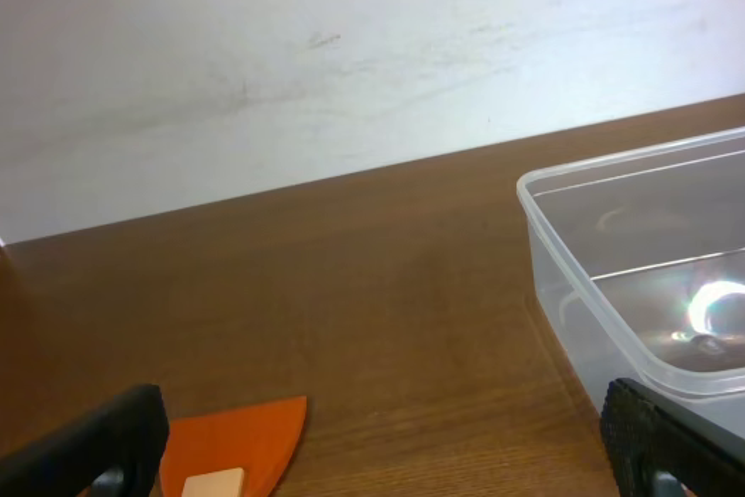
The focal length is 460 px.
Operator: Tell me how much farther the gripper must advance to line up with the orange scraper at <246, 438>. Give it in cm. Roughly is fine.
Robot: 13 centimetres.
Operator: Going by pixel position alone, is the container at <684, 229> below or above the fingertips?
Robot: In the picture, the container at <684, 229> is above the fingertips.
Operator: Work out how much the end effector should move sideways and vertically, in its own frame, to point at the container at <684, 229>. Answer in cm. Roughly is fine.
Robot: You'd move 22 centimetres right and 7 centimetres down.
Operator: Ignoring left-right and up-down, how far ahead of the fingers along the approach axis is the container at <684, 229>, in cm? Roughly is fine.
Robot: About 24 centimetres.
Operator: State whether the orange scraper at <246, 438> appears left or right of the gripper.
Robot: Should be left.
